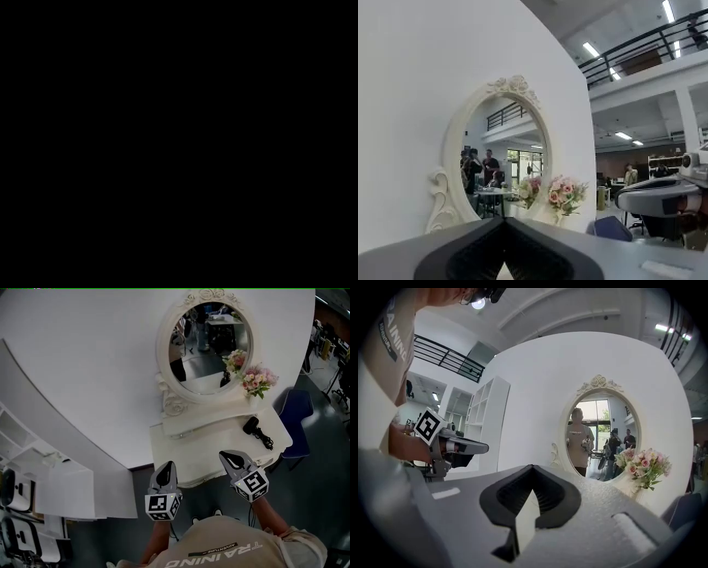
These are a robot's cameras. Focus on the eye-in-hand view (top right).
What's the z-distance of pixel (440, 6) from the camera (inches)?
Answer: Looks like 20.4 in.
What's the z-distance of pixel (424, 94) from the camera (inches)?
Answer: Looks like 17.7 in.
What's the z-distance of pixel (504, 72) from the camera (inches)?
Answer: Looks like 28.2 in.
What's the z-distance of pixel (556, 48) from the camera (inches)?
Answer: Looks like 47.5 in.
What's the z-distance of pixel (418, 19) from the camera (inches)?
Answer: Looks like 17.6 in.
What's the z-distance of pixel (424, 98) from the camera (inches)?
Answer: Looks like 17.7 in.
